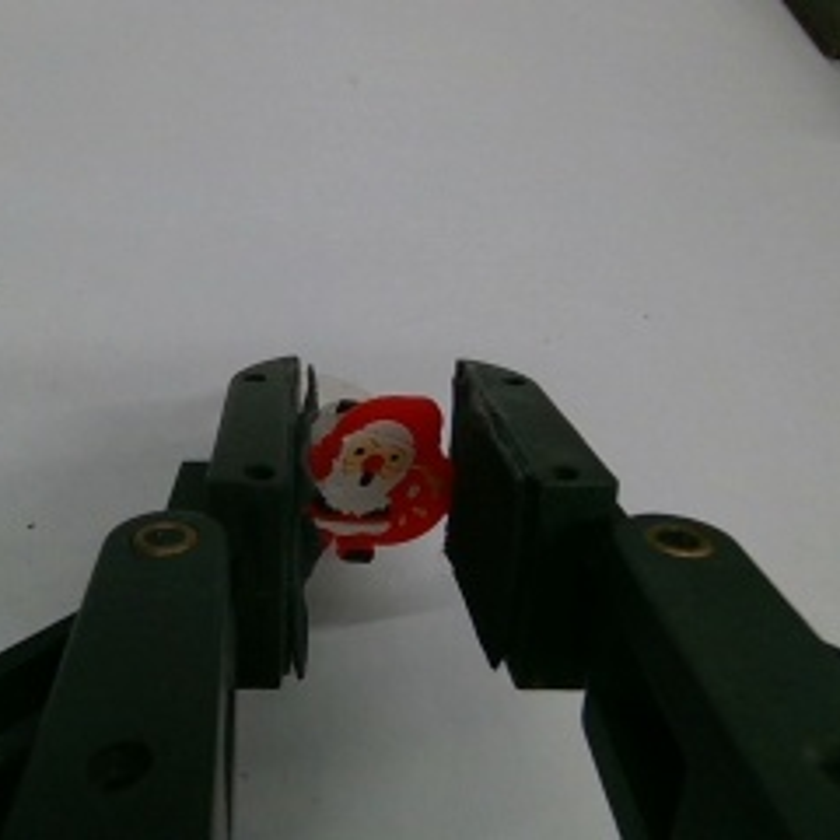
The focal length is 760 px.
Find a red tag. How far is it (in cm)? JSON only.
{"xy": [379, 463], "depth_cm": 10.1}
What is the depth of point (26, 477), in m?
0.114
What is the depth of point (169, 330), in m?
0.134
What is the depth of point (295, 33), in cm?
18.4
